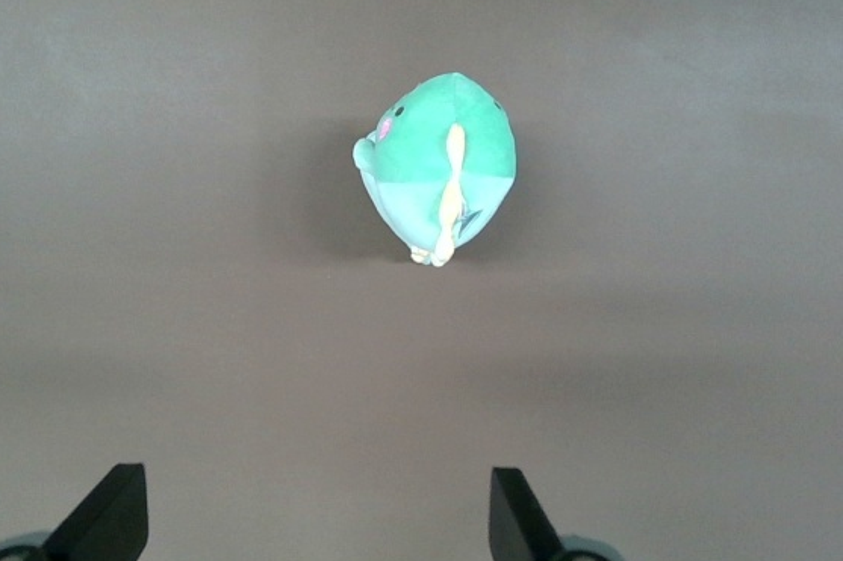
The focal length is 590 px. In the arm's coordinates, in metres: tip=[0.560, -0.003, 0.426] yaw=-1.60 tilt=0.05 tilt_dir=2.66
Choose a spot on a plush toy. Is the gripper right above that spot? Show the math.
Plush toy: pixel (438, 161)
Going straight down, the gripper lands at: (356, 260)
Gap right in the picture ≈ 0.060 m
Gap up in the picture ≈ 0.094 m
Picture right, in the arm's axes = (cos(yaw), sin(yaw)) = (cos(-1.60), sin(-1.60)) = (-0.029, -1.000)
Picture up, in the arm's axes = (-sin(yaw), cos(yaw)) = (1.000, -0.029)
Move = gap right × picture right + gap up × picture up = 0.060 × (-0.029, -1.000) + 0.094 × (1.000, -0.029) = (0.092, -0.063) m
New position = tip + move = (0.560, -0.003) + (0.092, -0.063) = (0.652, -0.066) m
Length of the move = √(0.092² + (-0.063)²) = 0.112 m
Lined up (within 0.02 m)? 0.112 ≥ 0.02, so no
